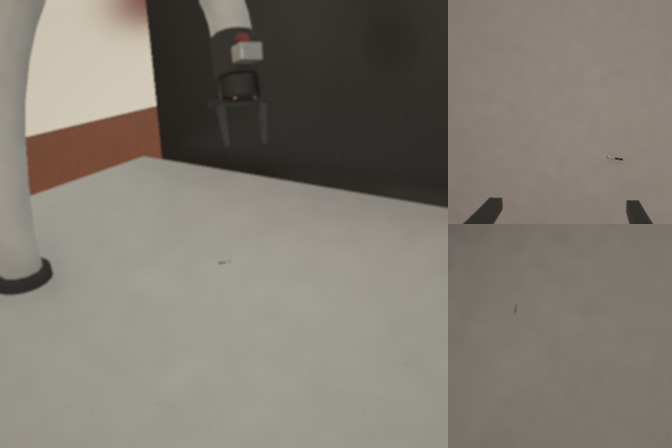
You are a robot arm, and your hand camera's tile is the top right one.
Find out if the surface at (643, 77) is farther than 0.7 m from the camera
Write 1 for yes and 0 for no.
0

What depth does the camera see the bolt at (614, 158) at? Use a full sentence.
In camera coordinates, the bolt at (614, 158) has a depth of 0.295 m.

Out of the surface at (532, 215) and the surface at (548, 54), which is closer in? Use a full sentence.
From the camera's viewpoint, the closer of the surface at (532, 215) and the surface at (548, 54) is the surface at (532, 215).

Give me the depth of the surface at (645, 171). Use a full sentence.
Relative to the camera, the surface at (645, 171) sits at a depth of 0.293 m.

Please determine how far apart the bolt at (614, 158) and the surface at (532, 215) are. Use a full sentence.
The distance separating the bolt at (614, 158) and the surface at (532, 215) is roughly 0.122 m.

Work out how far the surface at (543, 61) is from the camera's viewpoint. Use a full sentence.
The camera sees the surface at (543, 61) at a depth of 0.336 m.

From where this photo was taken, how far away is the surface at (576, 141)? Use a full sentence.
The surface at (576, 141) lies at roughly 0.307 m from the camera.

